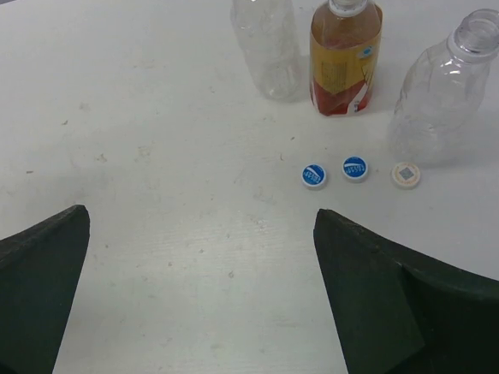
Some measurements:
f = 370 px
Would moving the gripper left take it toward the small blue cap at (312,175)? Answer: no
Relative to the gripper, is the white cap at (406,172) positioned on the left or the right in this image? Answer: right
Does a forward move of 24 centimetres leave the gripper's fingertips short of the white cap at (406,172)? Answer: no
